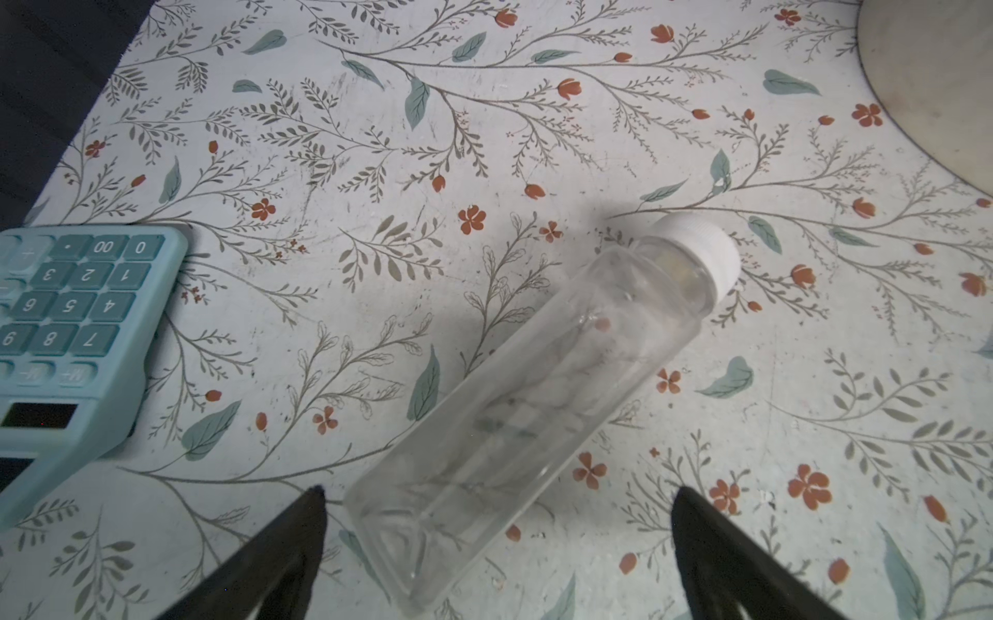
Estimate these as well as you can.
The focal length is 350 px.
If you number the objects in this photo along a horizontal line so that the teal calculator gets a larger number than the white cap at pixel x=691, y=231, do you start counting from the right or left?
right
After mirroring the image top-to-bottom, is the teal calculator on the right or left side?
left
Bucketing x into two bins where bin 0 is the right half, which does the white cap at pixel x=691, y=231 fall in, column 1 or column 0?
column 0
